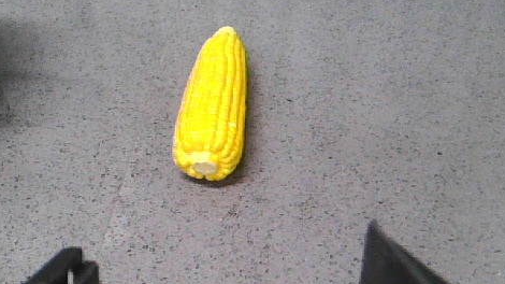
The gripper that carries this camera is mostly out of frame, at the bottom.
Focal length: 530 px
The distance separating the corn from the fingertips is 262 millimeters.
